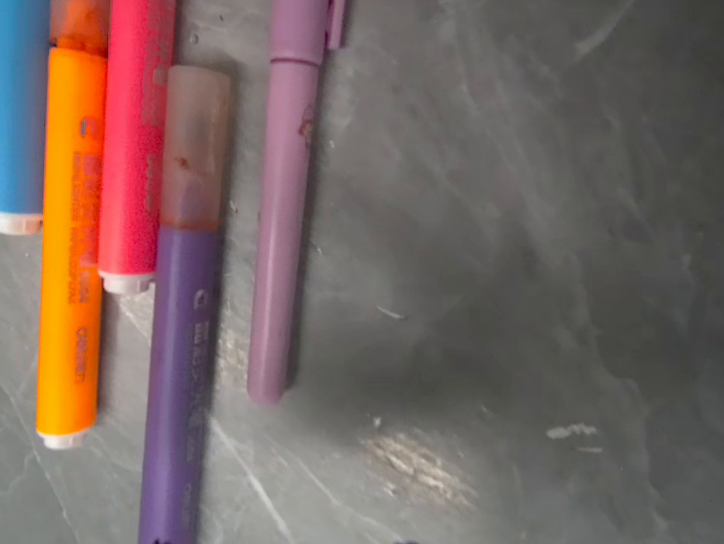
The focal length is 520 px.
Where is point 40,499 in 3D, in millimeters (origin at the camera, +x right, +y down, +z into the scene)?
(-99, 66, 147)

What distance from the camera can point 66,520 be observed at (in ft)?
0.485

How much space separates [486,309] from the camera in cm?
13.9

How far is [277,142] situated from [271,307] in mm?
37

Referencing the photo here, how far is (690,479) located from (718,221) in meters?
0.060

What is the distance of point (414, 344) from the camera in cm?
14.0

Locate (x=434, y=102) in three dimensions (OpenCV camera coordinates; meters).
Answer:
(0.016, -0.038, 0.131)

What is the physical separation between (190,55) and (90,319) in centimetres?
6.9

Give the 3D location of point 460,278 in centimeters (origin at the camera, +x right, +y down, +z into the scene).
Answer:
(2.4, 0.2, 13.8)

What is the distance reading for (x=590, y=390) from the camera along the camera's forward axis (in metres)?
0.143

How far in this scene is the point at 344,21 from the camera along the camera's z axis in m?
0.128

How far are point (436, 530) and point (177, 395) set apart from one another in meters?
0.079

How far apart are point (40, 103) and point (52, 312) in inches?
1.94

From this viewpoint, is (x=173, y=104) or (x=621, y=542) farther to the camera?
(x=621, y=542)

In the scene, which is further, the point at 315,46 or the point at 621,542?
the point at 621,542

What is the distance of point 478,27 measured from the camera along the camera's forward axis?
12.9cm

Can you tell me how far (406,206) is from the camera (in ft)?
0.442

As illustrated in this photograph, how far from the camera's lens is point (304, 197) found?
133 mm

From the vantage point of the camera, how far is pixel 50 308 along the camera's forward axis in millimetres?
123

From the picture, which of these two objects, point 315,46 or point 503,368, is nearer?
point 315,46

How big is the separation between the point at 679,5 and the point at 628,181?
0.121 feet
